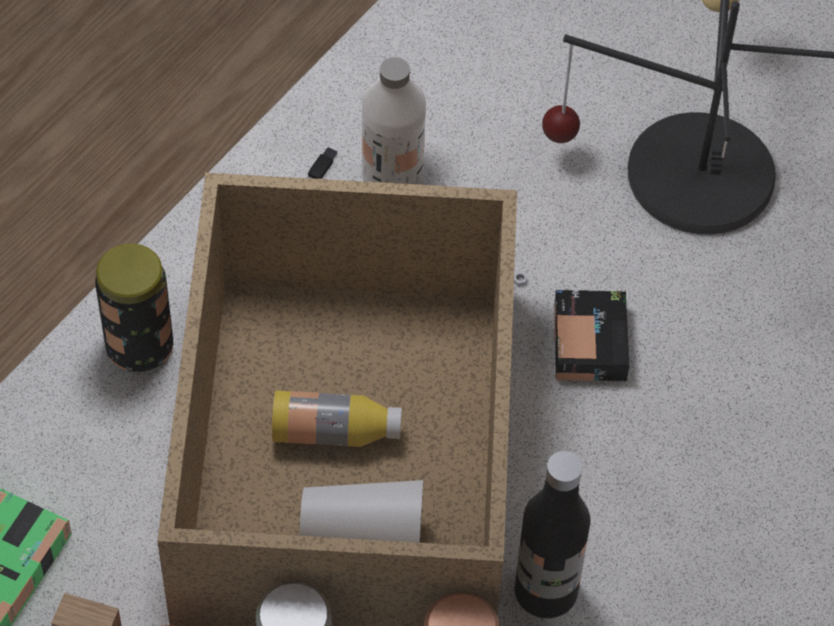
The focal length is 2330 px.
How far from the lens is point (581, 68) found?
2542 mm

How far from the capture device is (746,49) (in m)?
2.285

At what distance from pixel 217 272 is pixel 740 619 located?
60.4 centimetres

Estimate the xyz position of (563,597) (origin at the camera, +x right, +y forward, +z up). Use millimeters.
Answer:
(134, 2142, -261)

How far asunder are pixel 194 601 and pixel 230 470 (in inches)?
7.02

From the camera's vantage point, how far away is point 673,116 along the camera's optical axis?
98.05 inches

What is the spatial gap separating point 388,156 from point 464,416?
288 mm

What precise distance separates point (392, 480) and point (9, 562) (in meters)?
0.371

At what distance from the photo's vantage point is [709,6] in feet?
7.990

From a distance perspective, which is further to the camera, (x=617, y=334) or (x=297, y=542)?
(x=617, y=334)

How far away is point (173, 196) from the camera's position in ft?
10.466

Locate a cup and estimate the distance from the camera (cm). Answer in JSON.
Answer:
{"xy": [363, 511], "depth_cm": 213.5}

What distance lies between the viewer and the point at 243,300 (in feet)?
7.740

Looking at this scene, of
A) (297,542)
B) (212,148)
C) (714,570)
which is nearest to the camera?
(297,542)

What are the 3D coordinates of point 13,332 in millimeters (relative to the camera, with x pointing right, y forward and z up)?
(-530, 3061, -25)

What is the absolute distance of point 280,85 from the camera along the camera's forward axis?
3.302m

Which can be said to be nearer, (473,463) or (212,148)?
(473,463)

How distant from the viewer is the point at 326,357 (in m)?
2.323
